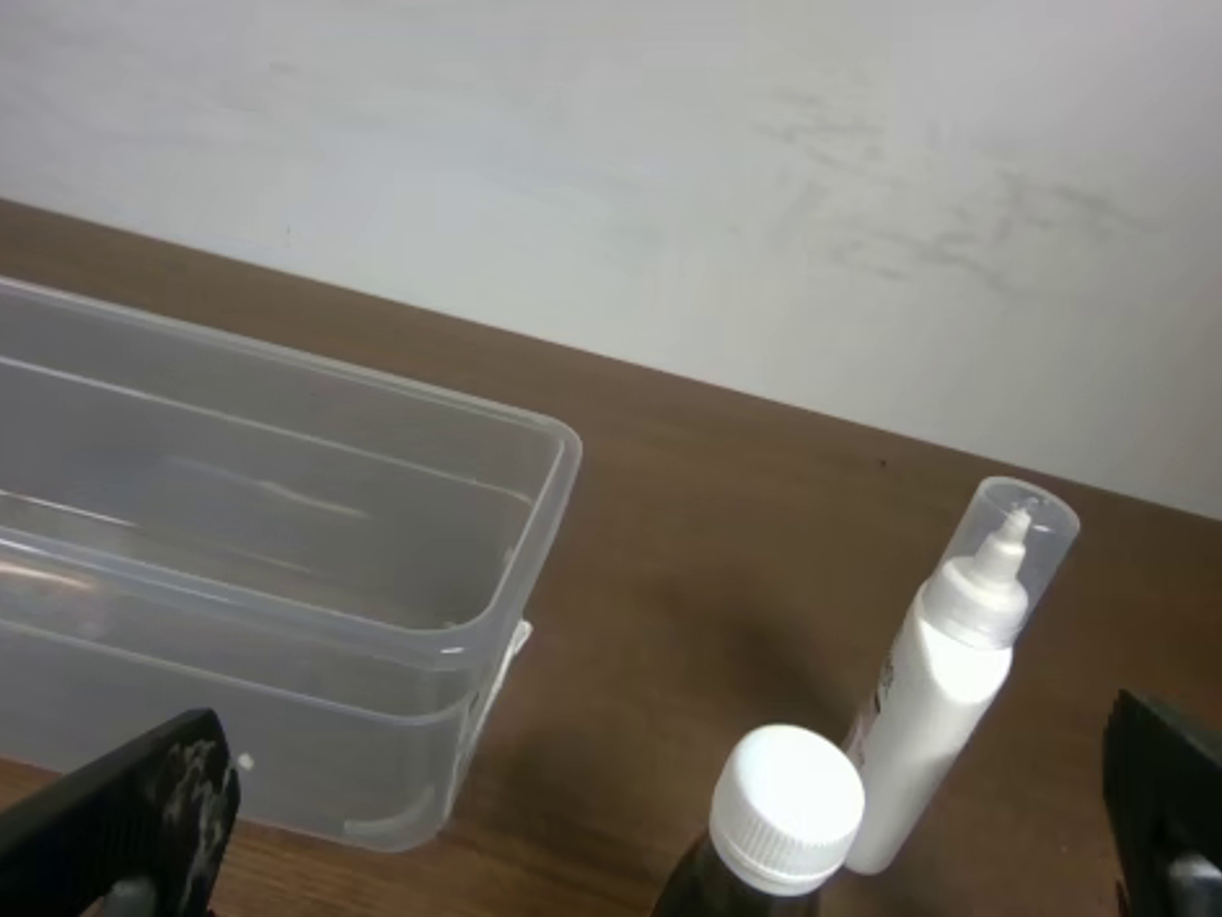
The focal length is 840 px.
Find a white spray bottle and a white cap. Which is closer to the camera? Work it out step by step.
White spray bottle: pixel (943, 674), depth ≈ 24.1 cm
White cap: pixel (788, 799), depth ≈ 16.7 cm
Comparison: 16.7 < 24.1
Closer: white cap
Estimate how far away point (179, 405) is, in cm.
32.8
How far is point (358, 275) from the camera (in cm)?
63.7
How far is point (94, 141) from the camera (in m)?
0.620
